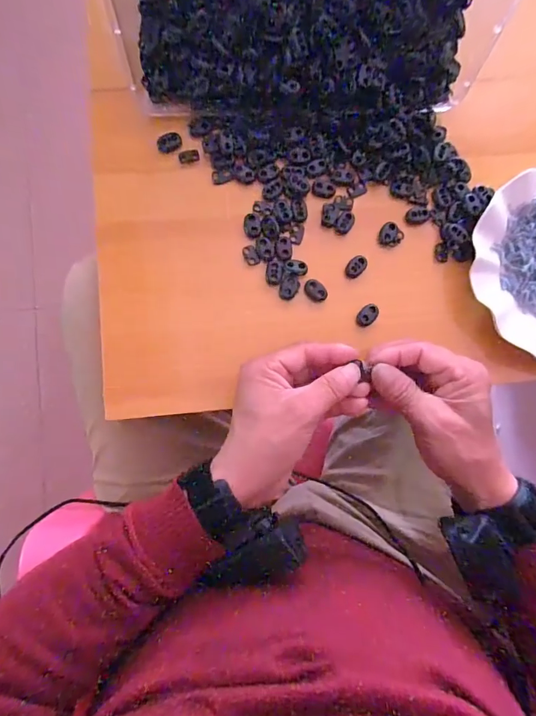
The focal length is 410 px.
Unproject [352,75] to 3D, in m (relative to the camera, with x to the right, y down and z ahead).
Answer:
(0.073, -0.244, 0.354)

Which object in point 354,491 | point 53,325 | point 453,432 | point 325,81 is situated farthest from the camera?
point 53,325

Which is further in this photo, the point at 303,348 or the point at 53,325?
the point at 53,325

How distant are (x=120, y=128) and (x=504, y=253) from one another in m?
0.361

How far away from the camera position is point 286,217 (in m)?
0.367

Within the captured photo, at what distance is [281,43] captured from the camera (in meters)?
0.341

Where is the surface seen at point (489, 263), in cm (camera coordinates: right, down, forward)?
(19.9, -8.5, 36.7)

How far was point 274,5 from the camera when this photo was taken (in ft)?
1.085

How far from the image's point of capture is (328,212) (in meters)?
0.372

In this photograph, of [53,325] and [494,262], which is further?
[53,325]

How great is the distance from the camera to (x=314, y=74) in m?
0.353

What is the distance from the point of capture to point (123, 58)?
1.132ft

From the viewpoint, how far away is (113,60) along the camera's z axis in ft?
1.129

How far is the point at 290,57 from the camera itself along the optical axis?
346mm

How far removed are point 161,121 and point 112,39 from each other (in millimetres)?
68

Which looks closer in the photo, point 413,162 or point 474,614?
point 474,614

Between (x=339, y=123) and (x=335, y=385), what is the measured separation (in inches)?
9.46

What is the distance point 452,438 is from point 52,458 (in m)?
0.826

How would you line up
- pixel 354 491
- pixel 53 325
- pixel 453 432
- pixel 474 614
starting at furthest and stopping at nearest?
pixel 53 325, pixel 354 491, pixel 474 614, pixel 453 432

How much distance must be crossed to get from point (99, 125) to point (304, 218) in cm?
19.6

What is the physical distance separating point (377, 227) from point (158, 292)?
20.9 centimetres

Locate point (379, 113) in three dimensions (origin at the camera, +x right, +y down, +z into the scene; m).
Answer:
(0.099, -0.218, 0.365)

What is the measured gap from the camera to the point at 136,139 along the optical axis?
1.196ft
